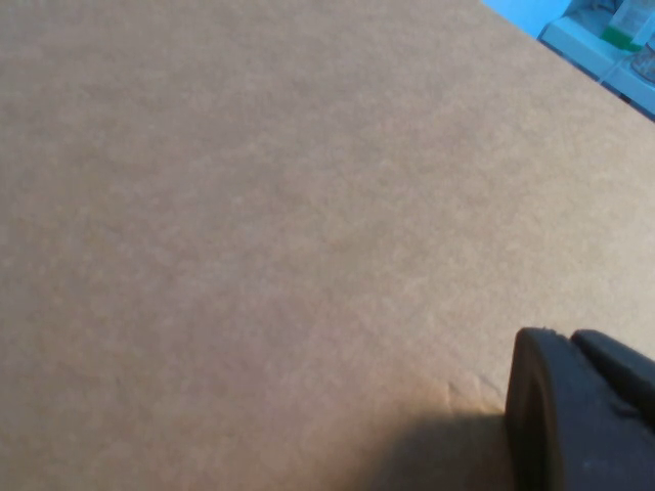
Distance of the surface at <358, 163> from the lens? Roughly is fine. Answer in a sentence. Looking through the camera, the surface at <358, 163> is about 16 cm away.
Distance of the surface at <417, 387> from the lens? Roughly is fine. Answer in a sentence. Looking through the camera, the surface at <417, 387> is about 12 cm away.
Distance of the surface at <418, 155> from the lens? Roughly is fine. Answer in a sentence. Looking through the camera, the surface at <418, 155> is about 17 cm away.
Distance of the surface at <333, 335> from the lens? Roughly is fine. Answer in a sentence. Looking through the camera, the surface at <333, 335> is about 12 cm away.
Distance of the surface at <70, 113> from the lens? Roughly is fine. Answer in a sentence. Looking through the camera, the surface at <70, 113> is about 14 cm away.
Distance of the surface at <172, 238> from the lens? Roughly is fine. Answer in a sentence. Looking through the camera, the surface at <172, 238> is about 13 cm away.
